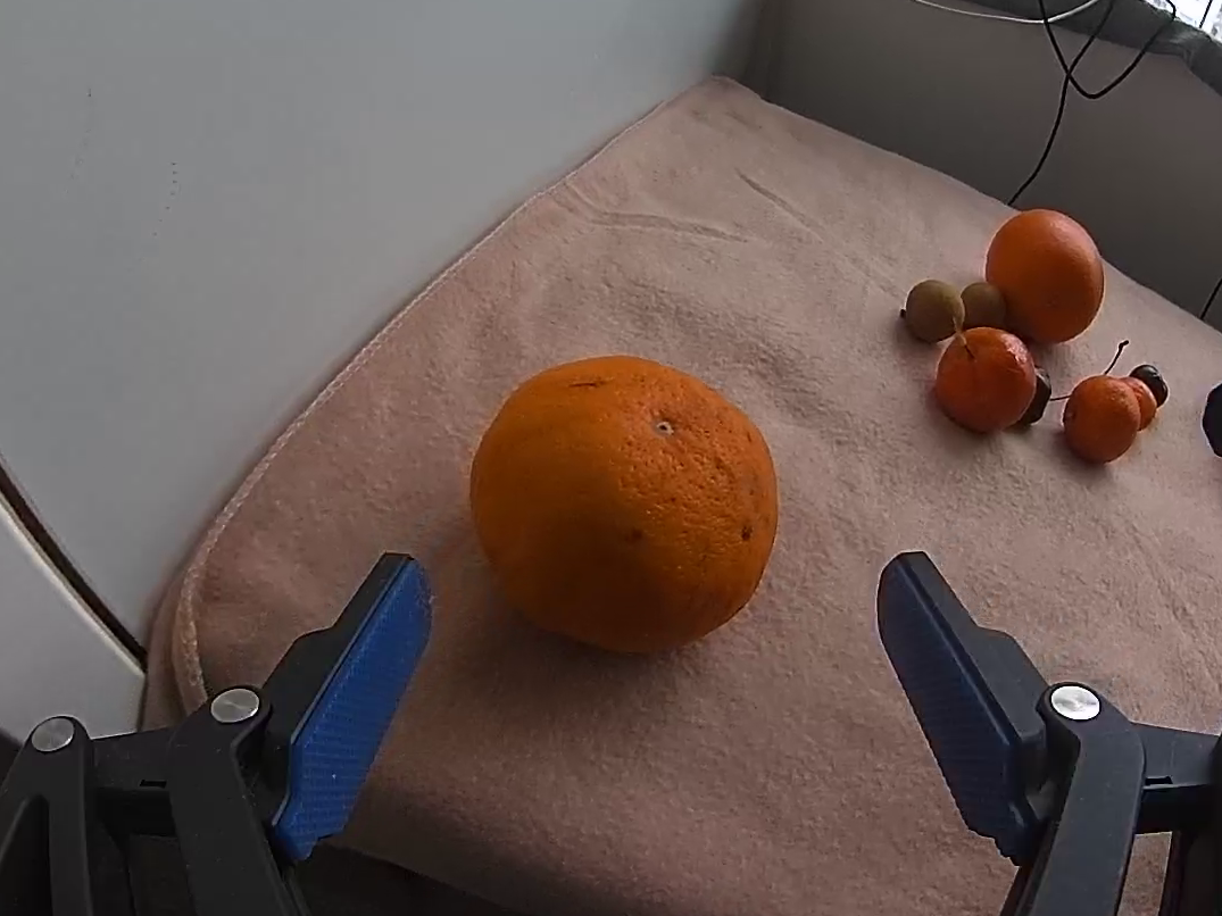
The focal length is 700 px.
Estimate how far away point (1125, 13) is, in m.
0.427
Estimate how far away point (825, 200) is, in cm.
37.3
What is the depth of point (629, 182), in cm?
32.9
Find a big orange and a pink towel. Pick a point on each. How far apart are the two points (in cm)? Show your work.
Big orange: pixel (621, 484), depth: about 13.8 cm
Pink towel: pixel (734, 807), depth: about 14.1 cm
Gap across the image: about 8.3 cm
Depth gap = 14.1 - 13.8 = 0.3 cm
Distance = sqrt(gap across the image^2 + depth gap^2) = sqrt(8.3^2 + 0.3^2) = 8.3 cm
